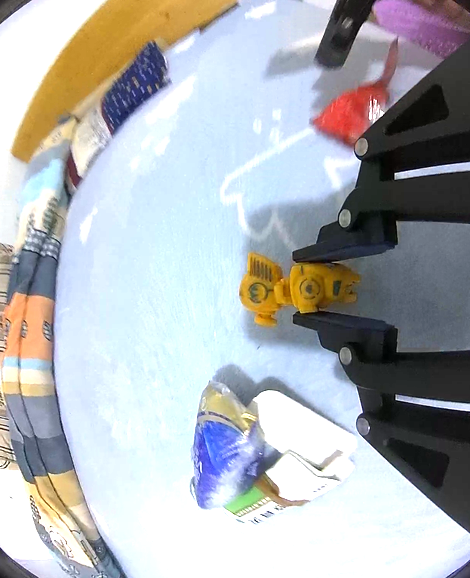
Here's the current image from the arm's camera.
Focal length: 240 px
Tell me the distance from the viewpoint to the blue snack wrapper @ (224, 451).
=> Approximately 10.0 cm.
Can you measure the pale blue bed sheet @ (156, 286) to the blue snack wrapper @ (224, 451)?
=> ~16.3 cm
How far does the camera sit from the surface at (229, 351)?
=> 15.7 cm, roughly.
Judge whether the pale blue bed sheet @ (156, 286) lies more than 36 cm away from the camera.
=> no
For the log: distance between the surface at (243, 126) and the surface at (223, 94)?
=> 10.6 cm
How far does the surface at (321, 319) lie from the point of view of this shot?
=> That's 9.6 cm.
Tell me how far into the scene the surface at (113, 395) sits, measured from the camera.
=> Looks like 24.4 cm.
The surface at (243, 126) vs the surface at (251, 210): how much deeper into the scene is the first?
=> 2.6 cm, approximately.
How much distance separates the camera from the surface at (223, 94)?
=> Close to 23.3 cm.
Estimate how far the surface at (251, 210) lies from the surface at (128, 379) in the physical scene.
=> Around 21.2 cm.
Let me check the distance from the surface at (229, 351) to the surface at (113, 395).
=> approx 19.3 cm
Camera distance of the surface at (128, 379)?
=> I'd say 22.6 cm.
